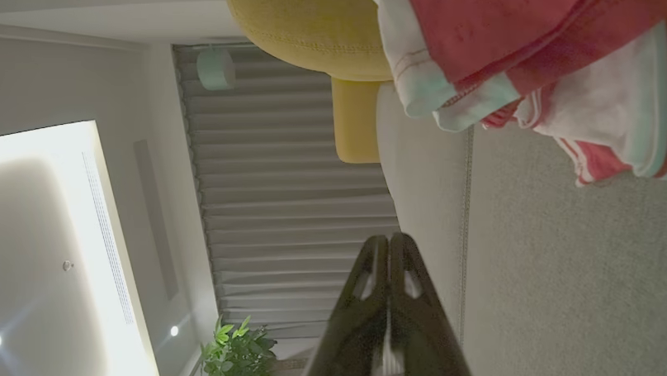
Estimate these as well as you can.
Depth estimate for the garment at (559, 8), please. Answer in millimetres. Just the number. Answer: 115
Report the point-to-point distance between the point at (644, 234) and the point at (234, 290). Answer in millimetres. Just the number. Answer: 4490
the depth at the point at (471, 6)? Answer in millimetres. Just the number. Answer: 135
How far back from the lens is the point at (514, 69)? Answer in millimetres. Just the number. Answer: 135
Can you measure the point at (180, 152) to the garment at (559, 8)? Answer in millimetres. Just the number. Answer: 4181
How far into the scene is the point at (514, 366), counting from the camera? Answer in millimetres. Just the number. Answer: 275
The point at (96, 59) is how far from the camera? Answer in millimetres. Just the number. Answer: 3285
